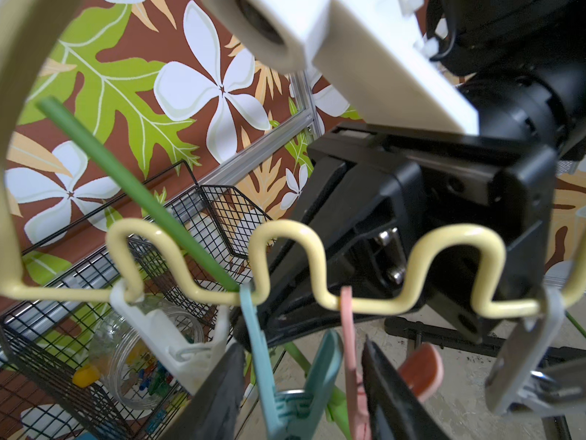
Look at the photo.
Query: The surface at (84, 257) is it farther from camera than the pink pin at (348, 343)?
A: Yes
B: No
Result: A
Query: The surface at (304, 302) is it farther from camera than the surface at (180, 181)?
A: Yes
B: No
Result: B
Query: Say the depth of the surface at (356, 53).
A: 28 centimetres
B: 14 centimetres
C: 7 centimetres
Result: C
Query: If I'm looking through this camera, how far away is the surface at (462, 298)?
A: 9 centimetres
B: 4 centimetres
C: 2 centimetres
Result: A
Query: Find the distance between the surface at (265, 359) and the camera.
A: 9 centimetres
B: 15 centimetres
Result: A
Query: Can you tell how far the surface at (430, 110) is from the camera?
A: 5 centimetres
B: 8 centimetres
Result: B
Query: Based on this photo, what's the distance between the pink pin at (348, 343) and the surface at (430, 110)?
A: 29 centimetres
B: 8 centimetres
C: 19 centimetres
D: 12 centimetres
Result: B
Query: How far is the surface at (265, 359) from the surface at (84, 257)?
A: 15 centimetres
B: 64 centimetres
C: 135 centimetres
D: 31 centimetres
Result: D
